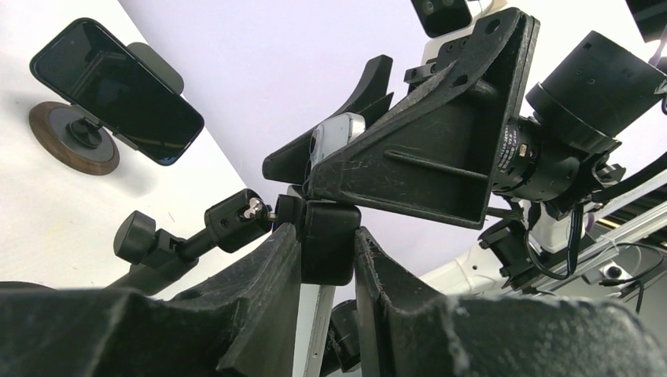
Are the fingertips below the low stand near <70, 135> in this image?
Yes.
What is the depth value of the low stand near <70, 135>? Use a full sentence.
Seen from the camera, the low stand near <70, 135> lies at a depth of 35.7 cm.
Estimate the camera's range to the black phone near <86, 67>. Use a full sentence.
The z-distance from the camera to the black phone is 31.6 cm.
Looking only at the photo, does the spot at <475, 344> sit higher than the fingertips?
No.
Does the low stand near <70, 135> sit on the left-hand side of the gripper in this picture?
yes
